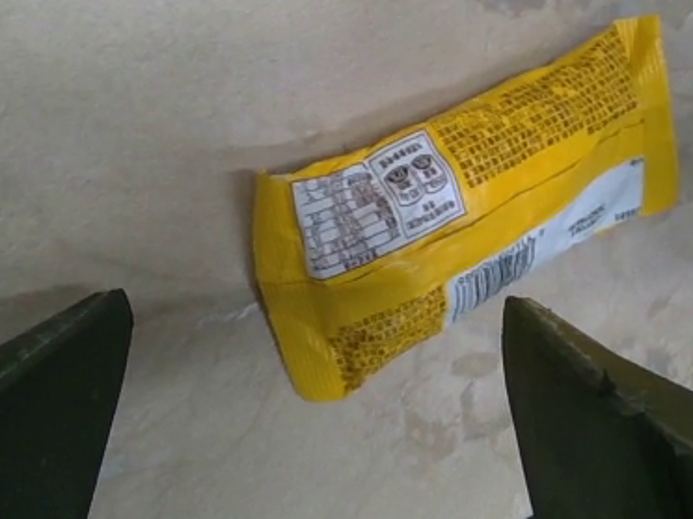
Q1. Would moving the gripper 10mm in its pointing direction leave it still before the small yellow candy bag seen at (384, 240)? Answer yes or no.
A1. yes

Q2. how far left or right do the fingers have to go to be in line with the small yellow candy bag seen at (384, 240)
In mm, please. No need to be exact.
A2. For the small yellow candy bag seen at (384, 240): 16mm right.

